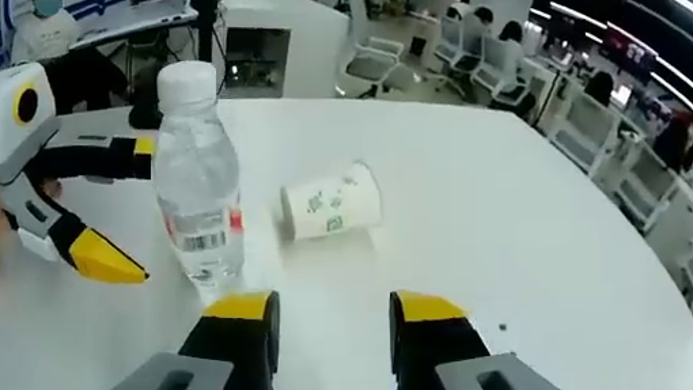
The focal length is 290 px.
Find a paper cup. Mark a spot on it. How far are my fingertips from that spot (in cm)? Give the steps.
Where the fingertips would meet: pixel (352, 284), depth: about 12.8 cm
Paper cup: pixel (322, 207), depth: about 26.4 cm
Forward = object depth - fingertip depth = 26.4 - 12.8 = 13.6 cm
Right of the fingertips: about -1.6 cm
Down from the fingertips: about -1.8 cm
Straight-line distance = sqrt(forward^2 + right^2 + down^2) = sqrt(13.6^2 + (-1.6)^2 + (-1.8)^2) = 13.8 cm
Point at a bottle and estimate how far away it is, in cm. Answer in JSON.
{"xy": [196, 170], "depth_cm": 15.3}
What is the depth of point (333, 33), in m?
1.849
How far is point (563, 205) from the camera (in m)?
0.415
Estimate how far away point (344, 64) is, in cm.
205.2
